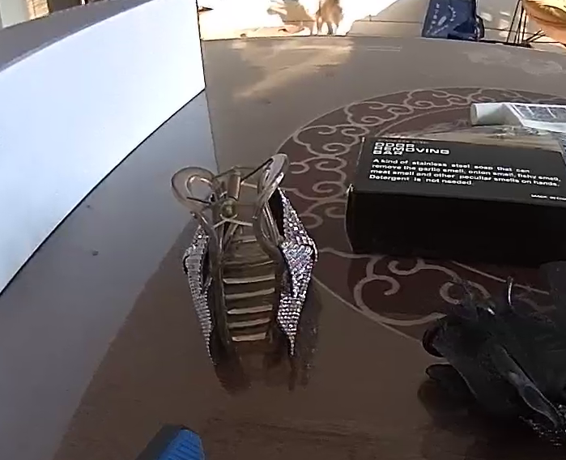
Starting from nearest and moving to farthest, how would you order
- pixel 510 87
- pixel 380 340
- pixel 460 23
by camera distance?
pixel 380 340, pixel 510 87, pixel 460 23

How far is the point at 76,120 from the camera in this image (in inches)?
11.93

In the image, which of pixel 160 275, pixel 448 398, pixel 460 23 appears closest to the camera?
pixel 448 398

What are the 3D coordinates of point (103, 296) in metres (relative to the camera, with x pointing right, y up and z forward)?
(-0.091, -0.030, 0.236)

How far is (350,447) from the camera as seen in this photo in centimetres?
15.2

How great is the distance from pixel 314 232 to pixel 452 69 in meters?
0.316

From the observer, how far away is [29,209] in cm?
27.0

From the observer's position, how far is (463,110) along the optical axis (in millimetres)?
377

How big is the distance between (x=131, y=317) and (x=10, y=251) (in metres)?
0.101

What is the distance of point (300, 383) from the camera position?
178 millimetres

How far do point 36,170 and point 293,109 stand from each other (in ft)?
0.701

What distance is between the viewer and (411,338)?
18.7cm

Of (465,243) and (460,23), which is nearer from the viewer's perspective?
(465,243)

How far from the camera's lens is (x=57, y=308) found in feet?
0.765

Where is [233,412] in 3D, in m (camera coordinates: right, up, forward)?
(-0.020, -0.064, 0.171)

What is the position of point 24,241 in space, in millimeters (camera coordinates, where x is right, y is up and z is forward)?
(-156, -3, 268)

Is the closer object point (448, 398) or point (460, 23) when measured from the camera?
point (448, 398)

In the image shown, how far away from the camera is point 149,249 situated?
26.3 cm

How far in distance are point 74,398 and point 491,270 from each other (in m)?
0.193

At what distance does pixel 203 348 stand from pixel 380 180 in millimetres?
107

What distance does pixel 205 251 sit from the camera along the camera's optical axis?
197 mm

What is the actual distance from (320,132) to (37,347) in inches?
9.47

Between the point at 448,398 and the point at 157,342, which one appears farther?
the point at 157,342
